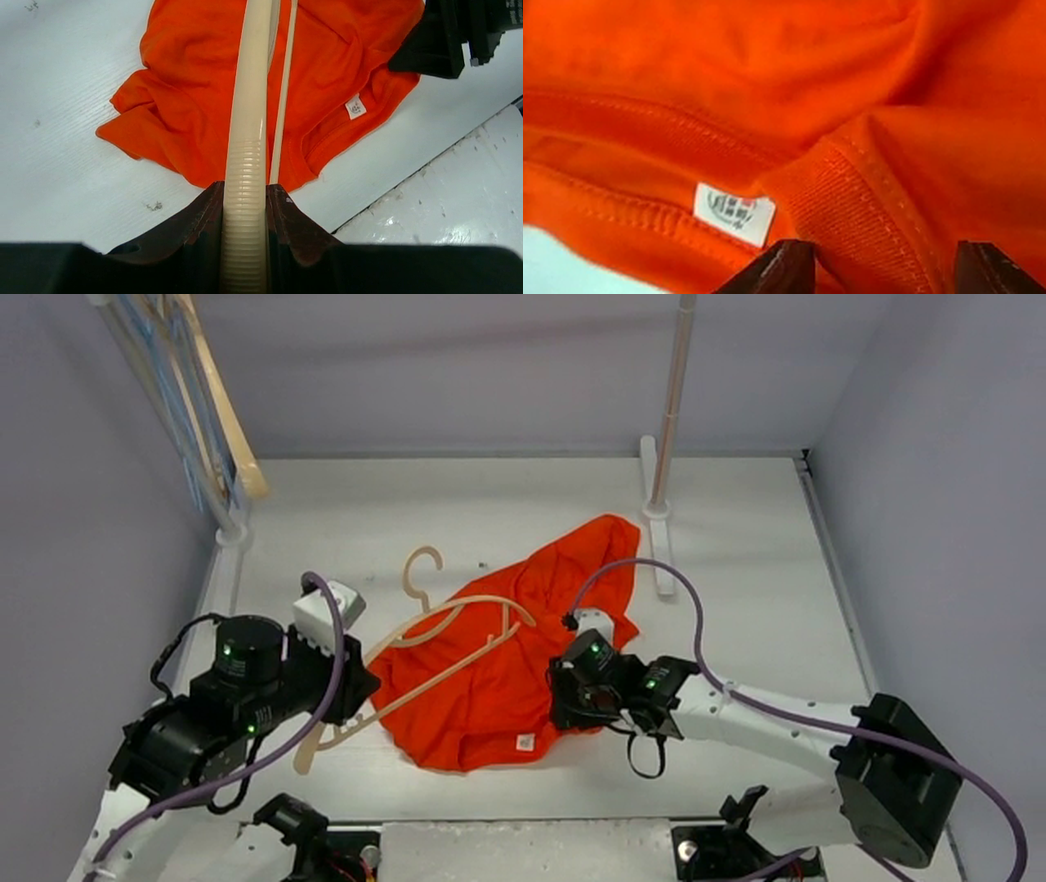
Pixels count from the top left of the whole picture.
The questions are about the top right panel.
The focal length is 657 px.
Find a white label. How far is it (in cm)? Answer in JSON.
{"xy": [738, 213], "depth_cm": 20.7}
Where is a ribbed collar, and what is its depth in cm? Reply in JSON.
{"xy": [872, 210], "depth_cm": 14.8}
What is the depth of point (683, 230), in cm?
21.4
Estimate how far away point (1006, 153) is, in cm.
15.0
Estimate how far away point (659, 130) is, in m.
0.199
